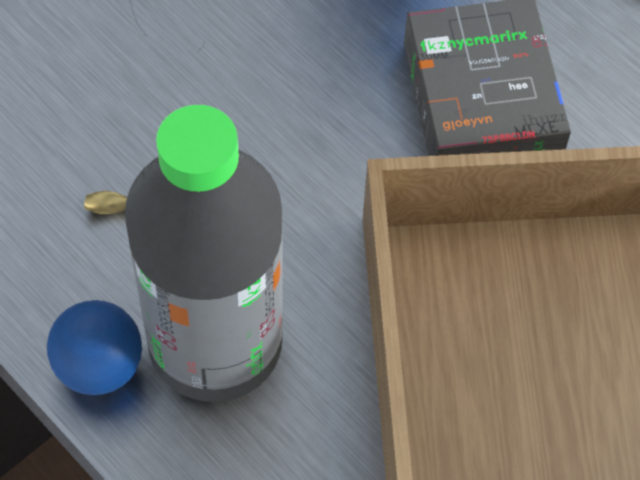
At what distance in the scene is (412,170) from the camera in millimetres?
748

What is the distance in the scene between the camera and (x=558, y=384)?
757 millimetres

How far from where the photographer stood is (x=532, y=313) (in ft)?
2.538

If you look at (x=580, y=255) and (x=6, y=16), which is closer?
(x=580, y=255)

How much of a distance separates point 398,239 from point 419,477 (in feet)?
0.396

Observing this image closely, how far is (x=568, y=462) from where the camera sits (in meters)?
0.739

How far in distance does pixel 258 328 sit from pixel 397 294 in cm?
9.9

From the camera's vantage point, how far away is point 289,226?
31.36 inches

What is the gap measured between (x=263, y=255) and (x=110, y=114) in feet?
0.676

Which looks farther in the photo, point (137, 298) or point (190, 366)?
point (137, 298)

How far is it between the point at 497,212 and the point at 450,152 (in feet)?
0.120

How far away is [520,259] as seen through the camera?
0.787m

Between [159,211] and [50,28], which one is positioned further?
[50,28]

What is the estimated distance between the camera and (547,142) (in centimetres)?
79.7

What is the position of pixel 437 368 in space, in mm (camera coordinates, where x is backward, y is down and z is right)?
(-760, 59, 54)

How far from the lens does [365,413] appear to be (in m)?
0.752

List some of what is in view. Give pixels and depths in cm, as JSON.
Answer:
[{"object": "ball", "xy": [94, 347], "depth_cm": 72.0}, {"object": "box", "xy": [485, 79], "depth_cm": 80.4}]

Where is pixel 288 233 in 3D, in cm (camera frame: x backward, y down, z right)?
(-79.5, -0.3, -1.5)
